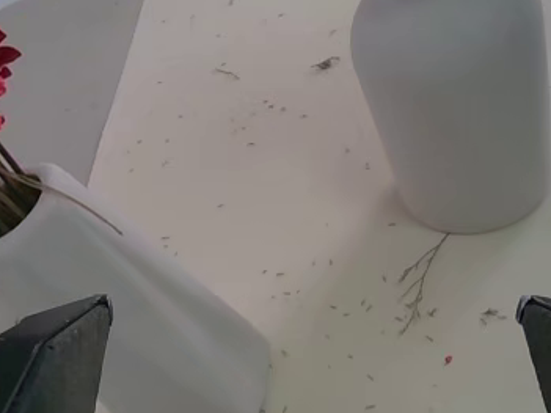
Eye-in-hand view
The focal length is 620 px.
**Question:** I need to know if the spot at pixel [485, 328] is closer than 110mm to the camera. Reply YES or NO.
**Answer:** NO

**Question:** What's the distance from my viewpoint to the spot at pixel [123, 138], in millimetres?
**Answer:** 486mm

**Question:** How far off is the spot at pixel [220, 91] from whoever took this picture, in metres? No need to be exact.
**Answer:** 0.47m

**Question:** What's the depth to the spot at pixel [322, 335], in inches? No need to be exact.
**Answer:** 12in

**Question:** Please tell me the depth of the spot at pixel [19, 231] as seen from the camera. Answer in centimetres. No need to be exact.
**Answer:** 19cm

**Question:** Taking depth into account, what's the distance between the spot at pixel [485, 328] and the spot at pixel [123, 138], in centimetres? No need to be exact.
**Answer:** 32cm

